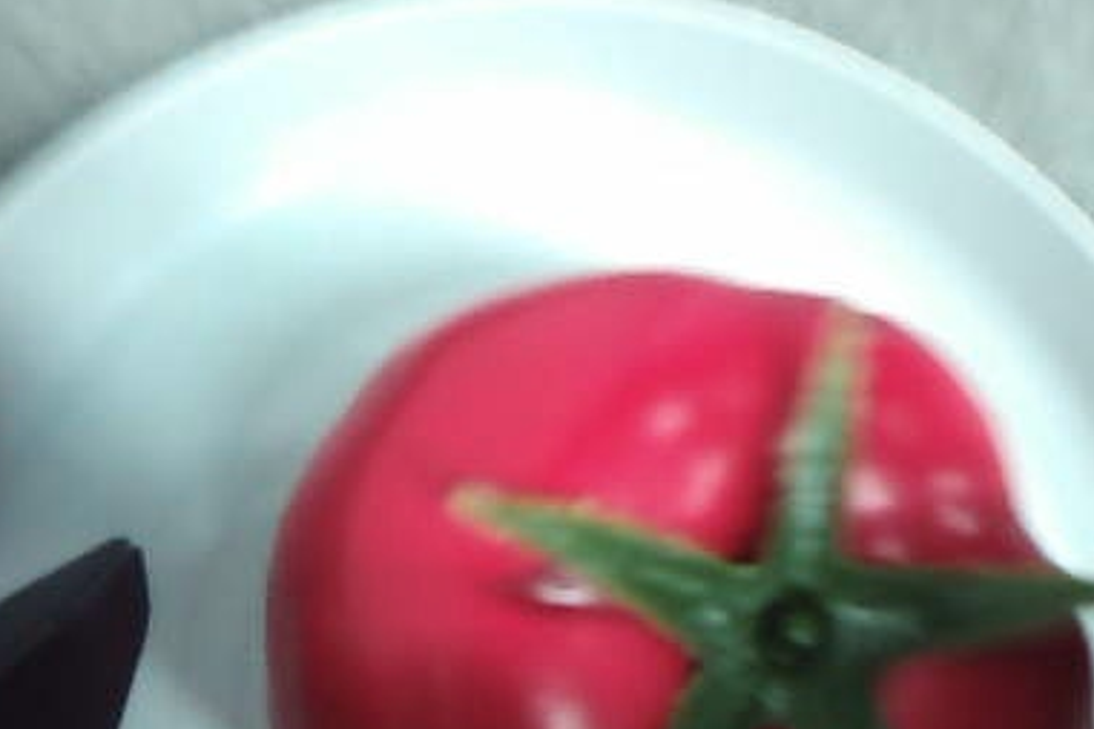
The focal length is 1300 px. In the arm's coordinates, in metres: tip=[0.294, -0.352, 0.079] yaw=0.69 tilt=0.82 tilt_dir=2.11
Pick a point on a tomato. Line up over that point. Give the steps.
Tomato: pixel (480, 681)
Going straight down, the gripper lands at: (644, 567)
Gap right in the picture ≈ -0.015 m
Gap up in the picture ≈ -0.012 m
Picture right, in the arm's axes = (cos(yaw), sin(yaw)) = (cos(0.69), sin(0.69)) = (0.771, 0.637)
Picture up, in the arm's axes = (-sin(yaw), cos(yaw)) = (-0.637, 0.771)
Move = gap right * picture right + gap up * picture up = -0.015 * (0.771, 0.637) + (-0.012) * (-0.637, 0.771) = (-0.004, -0.019) m
Goal = tip + move = (0.294, -0.352) + (-0.004, -0.019) = (0.290, -0.371) m
Length of the move = sqrt((-0.004)^2 + (-0.019)^2) = 0.019 m
Lined up to begin with (within 0.02 m)? 0.019 < 0.02, so yes
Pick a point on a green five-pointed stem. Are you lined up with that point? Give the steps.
Green five-pointed stem: pixel (793, 632)
Going straight down, the gripper lands at: (644, 567)
Gap right in the picture ≈ 0.009 m
Gap up in the picture ≈ -0.009 m
Picture right, in the arm's axes = (cos(yaw), sin(yaw)) = (cos(0.69), sin(0.69)) = (0.771, 0.637)
Picture up, in the arm's axes = (-sin(yaw), cos(yaw)) = (-0.637, 0.771)
Move = gap right * picture right + gap up * picture up = 0.009 * (0.771, 0.637) + (-0.009) * (-0.637, 0.771) = (0.013, -0.001) m
Goal = tip + move = (0.294, -0.352) + (0.013, -0.001) = (0.307, -0.353) m
Length of the move = sqrt(0.013^2 + (-0.001)^2) = 0.013 m
Lined up (within 0.02 m)? 0.013 < 0.02, so yes
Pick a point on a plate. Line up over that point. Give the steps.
Plate: pixel (124, 354)
Going straight down, the gripper lands at: (644, 567)
Gap right in the picture ≈ -0.060 m
Gap up in the picture ≈ 0.035 m
Picture right, in the arm's axes = (cos(yaw), sin(yaw)) = (cos(0.69), sin(0.69)) = (0.771, 0.637)
Picture up, in the arm's axes = (-sin(yaw), cos(yaw)) = (-0.637, 0.771)
Move = gap right * picture right + gap up * picture up = -0.060 * (0.771, 0.637) + 0.035 * (-0.637, 0.771) = (-0.069, -0.011) m
Goal = tip + move = (0.294, -0.352) + (-0.069, -0.011) = (0.225, -0.363) m
Length of the move = sqrt((-0.069)^2 + (-0.011)^2) = 0.070 m
Lined up to begin with (within 0.02 m)? 0.070 >= 0.02, so no
